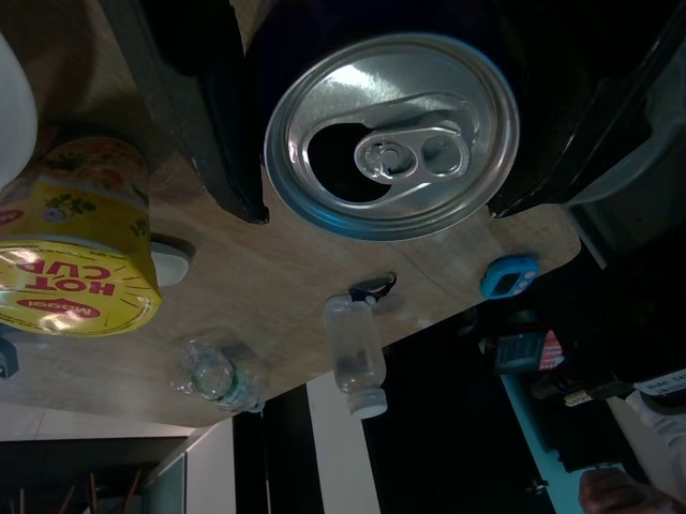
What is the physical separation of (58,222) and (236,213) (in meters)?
0.156

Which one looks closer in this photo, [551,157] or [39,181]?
[551,157]

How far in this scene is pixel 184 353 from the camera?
0.521 meters

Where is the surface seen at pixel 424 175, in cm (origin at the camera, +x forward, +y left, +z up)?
(8.7, -1.6, 1.9)

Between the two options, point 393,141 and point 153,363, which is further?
point 153,363

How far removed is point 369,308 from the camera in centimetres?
50.6

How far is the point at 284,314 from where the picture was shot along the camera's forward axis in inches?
20.08

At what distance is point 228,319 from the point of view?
0.494 m

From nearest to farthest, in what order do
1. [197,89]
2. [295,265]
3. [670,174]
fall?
[197,89] → [670,174] → [295,265]

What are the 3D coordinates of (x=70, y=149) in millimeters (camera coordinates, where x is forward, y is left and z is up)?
(240, 155, 67)

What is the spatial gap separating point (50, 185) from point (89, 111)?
0.064 metres

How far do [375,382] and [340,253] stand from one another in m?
0.145

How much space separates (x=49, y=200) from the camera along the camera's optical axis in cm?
21.3

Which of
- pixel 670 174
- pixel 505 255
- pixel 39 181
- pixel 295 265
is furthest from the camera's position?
pixel 505 255

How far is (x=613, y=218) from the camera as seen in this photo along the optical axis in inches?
5.68

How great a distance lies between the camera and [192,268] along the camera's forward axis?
402 millimetres

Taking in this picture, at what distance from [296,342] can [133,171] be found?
14.17 inches

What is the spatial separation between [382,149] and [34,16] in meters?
0.231

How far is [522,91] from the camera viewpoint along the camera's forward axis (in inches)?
3.00

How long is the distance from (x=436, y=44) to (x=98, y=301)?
235mm

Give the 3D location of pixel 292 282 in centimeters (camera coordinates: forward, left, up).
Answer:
(45.8, 5.8, -1.4)

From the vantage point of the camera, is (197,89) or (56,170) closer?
(197,89)

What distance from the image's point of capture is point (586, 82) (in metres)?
0.065
